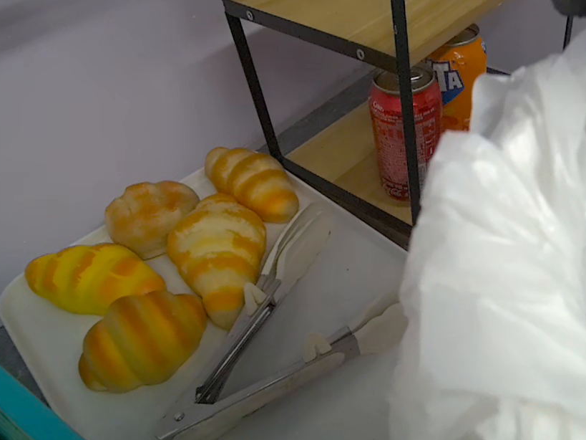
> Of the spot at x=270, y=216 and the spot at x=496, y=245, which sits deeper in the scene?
the spot at x=270, y=216
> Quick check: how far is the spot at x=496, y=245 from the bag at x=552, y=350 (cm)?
1.8cm
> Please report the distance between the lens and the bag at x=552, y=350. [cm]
6.0cm
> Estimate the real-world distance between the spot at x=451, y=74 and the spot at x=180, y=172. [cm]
33.0cm
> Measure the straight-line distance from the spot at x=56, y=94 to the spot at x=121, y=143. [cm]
6.8cm
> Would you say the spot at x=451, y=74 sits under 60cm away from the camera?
yes
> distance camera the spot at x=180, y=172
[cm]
62.1cm
